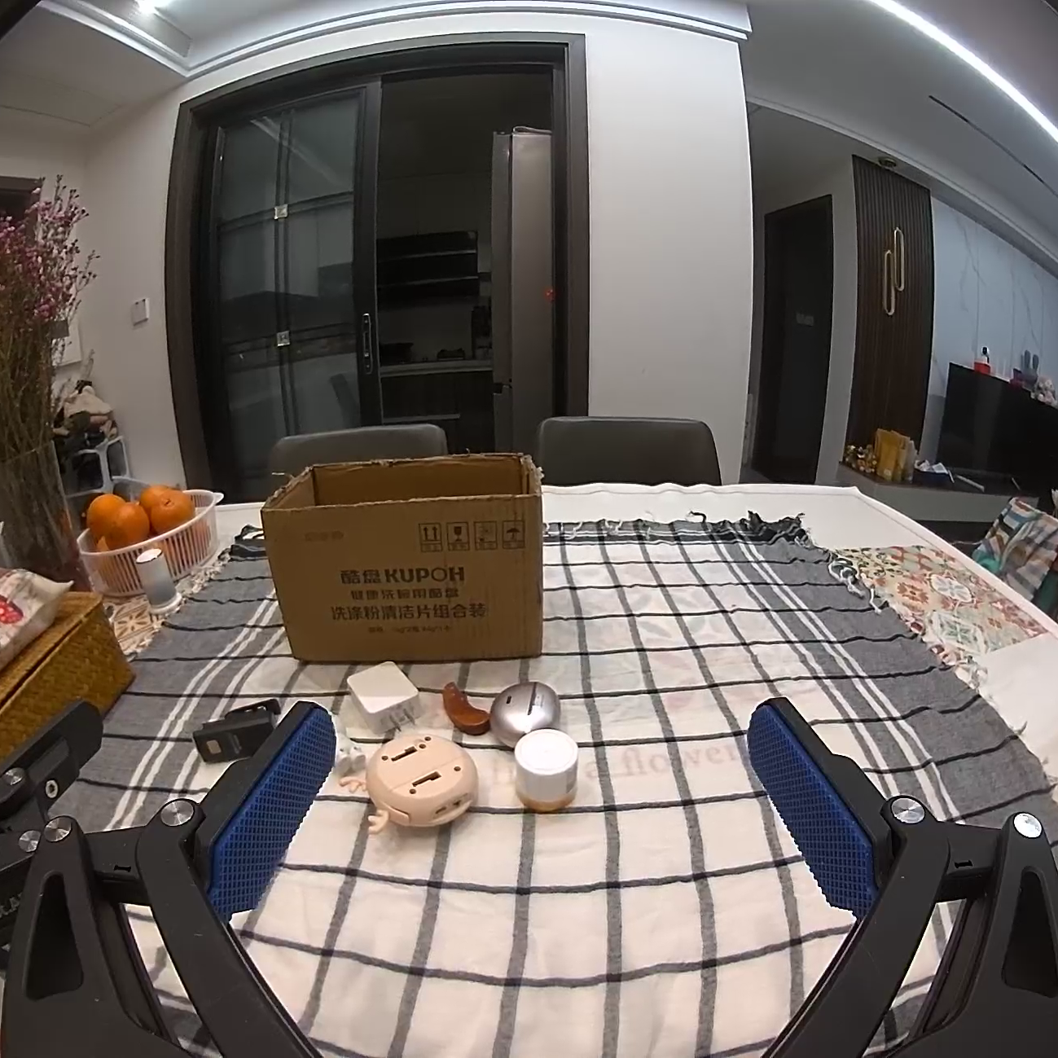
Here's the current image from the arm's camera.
Give me the width of the white cylinder seen at (542, 754), please. No need to be exact. Use a full sentence. The true width of the white cylinder seen at (542, 754) is 37 mm.
Which of the cardboard box seen at (407, 559) or the white cylinder seen at (542, 754) is the shorter distance from the camera? Use a full sentence. In the depth comparison of the cardboard box seen at (407, 559) and the white cylinder seen at (542, 754), the closer one is the white cylinder.
